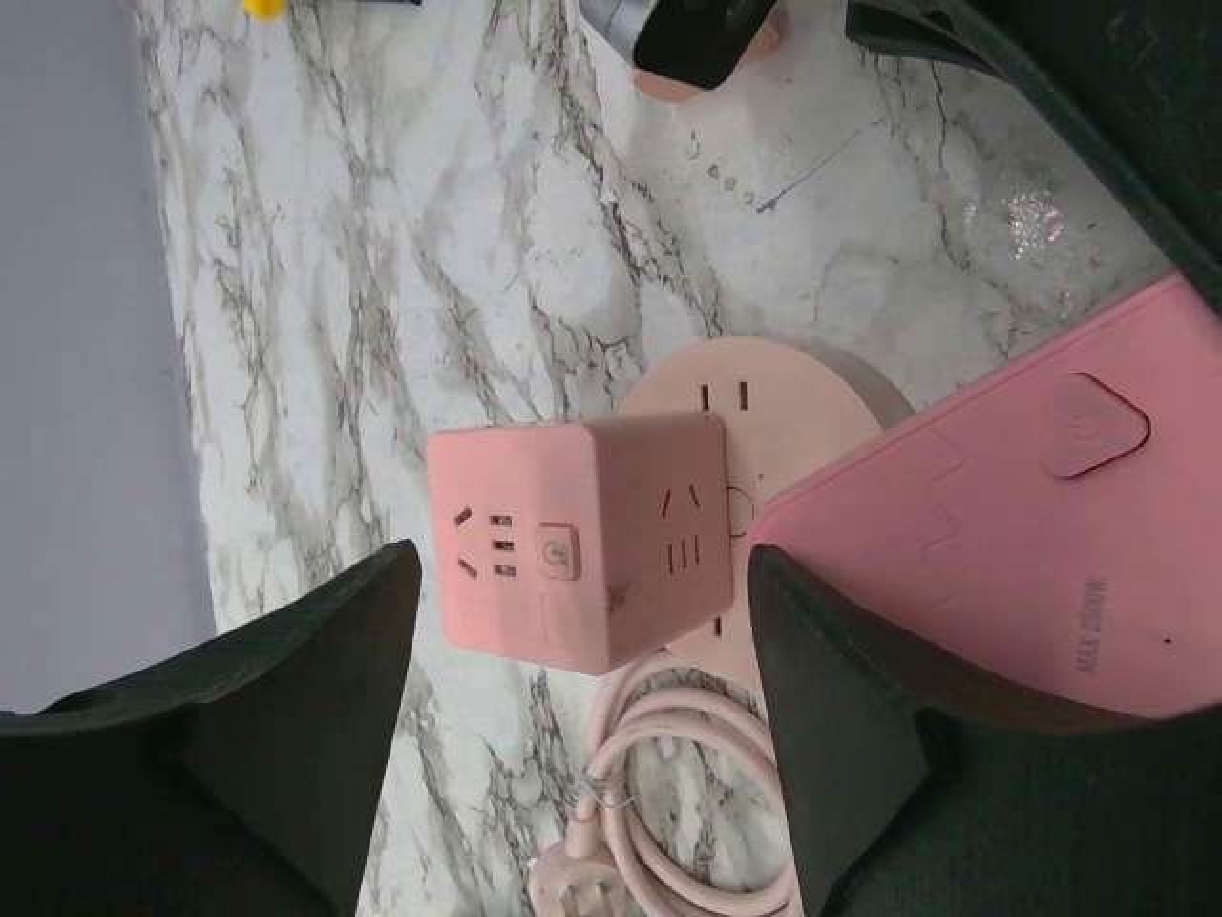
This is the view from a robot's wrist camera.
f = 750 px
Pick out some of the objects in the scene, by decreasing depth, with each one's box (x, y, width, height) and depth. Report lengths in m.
1. pink coiled power cable: [529, 650, 273, 267]; 0.281 m
2. pink round power socket: [619, 338, 292, 354]; 0.201 m
3. pink cube power socket: [428, 413, 303, 261]; 0.169 m
4. pink power strip: [750, 277, 472, 439]; 0.119 m

